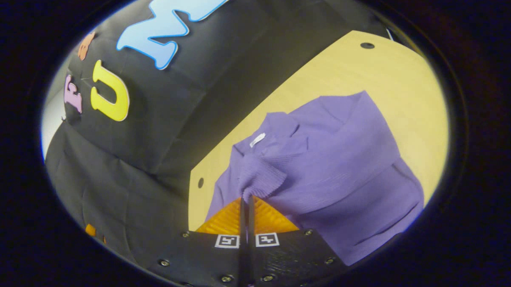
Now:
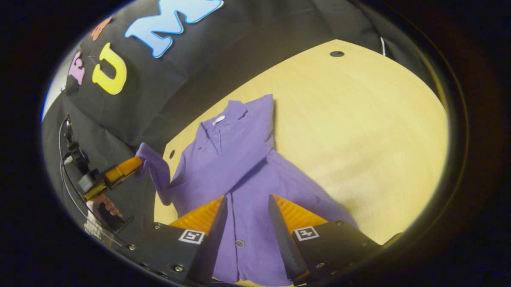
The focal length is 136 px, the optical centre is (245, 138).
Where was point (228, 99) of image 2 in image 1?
[262, 111]
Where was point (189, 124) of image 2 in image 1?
[214, 147]
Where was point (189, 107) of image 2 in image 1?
[212, 126]
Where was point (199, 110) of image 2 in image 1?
[224, 130]
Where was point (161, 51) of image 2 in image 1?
[166, 60]
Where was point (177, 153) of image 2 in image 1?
[208, 182]
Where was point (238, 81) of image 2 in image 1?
[268, 88]
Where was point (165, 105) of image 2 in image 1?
[183, 127]
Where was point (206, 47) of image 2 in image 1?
[222, 50]
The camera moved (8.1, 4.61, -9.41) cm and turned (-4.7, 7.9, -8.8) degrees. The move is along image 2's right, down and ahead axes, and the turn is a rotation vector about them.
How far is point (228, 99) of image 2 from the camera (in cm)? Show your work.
In image 1: (262, 111)
Lens distortion: too large to triangulate
Depth ≈ 55.6 cm
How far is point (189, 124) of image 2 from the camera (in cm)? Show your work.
In image 1: (214, 147)
Lens distortion: small
Without the rotation = (214, 147) rotated by (4.7, -7.9, 8.8) degrees = (193, 129)
Shift in y = 129 - 124 = 5 px, too small to triangulate
Depth ≈ 69.7 cm
